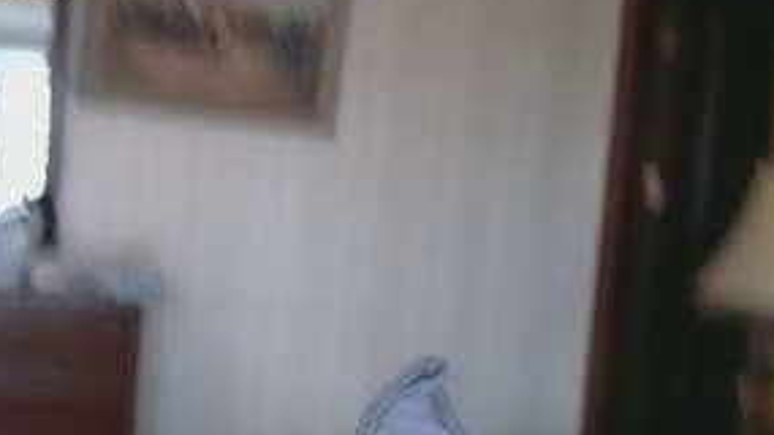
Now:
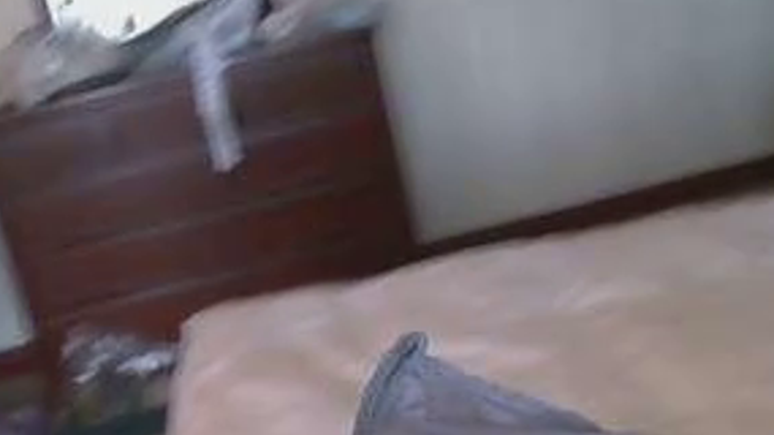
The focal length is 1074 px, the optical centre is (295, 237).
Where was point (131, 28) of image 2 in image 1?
out of view
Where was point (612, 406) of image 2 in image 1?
out of view
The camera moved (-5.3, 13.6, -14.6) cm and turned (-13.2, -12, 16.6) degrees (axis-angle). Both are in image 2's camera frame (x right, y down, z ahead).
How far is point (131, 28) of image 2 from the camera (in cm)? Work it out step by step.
Same point in image 1: out of view, so can't triangulate
Depth by eye ≈ 305.0 cm
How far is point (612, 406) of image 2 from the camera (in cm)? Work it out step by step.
Same point in image 1: out of view, so can't triangulate
Depth by eye ≈ 107.0 cm
